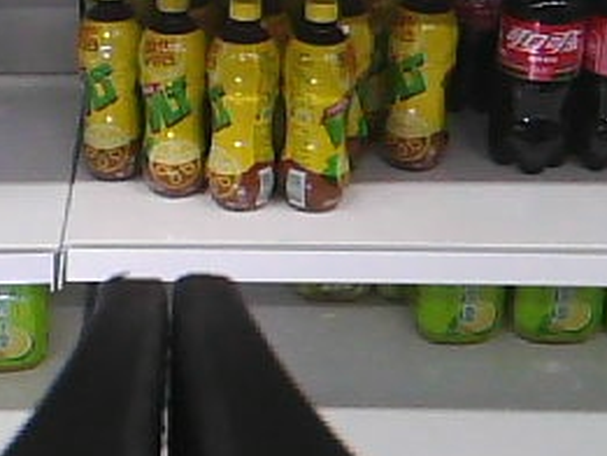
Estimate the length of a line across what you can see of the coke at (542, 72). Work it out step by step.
Actual size ≈ 6.7 cm
Edges: (499, 68), (573, 76)
Size in pixels = sqrt((573 - 499)^2 + (76 - 68)^2) = 74 px
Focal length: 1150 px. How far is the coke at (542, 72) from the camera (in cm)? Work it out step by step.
Distance from the camera = focal length * actual size / size in pixels = 1150 * 6.7 / 74 = 104.1 cm
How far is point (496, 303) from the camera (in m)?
1.268
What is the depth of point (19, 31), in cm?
132.6
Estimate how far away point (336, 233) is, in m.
1.041
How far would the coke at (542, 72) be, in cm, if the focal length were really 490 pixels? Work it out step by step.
Distance from the camera = focal length * actual size / size in pixels = 490 * 6.7 / 74 = 44.4 cm
